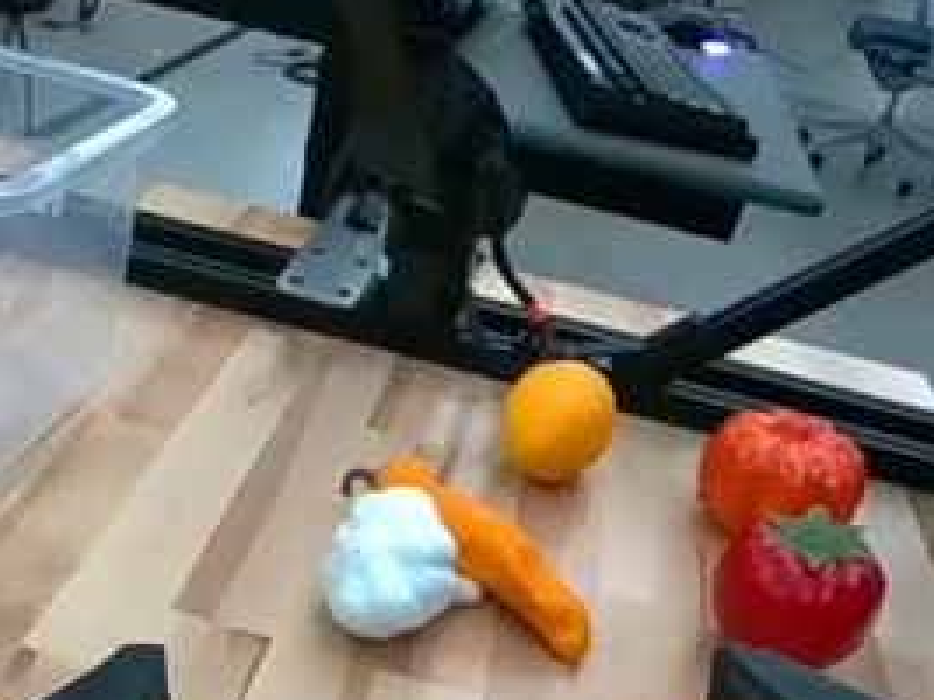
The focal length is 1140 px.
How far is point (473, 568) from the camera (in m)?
0.487
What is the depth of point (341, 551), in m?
0.460
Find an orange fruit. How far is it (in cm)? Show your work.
Location: (561, 411)
Edges: (561, 362), (561, 481)
Size in the image = 481 - 362 = 119 px
Real size: about 6.1 cm
Depth = focal length * real size / size in the image = 1140 * 6.1 / 119 = 58.4 cm
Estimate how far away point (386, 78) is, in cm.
58.1
